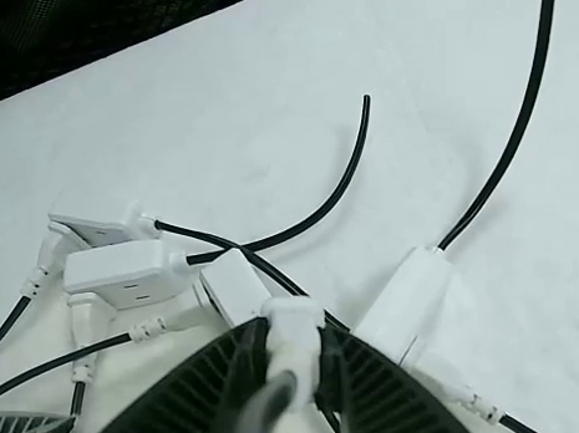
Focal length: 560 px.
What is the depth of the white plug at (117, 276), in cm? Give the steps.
Real size ≈ 5.3 cm
Edges: (64, 286), (187, 264)
Apparent size = √((187 - 64)² + (286 - 264)²) = 125 px
Distance = focal length × real size / apparent size = 560 × 5.3 / 125 = 23.7 cm
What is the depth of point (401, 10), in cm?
32.7
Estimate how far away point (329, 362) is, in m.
0.124
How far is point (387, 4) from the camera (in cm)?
33.3
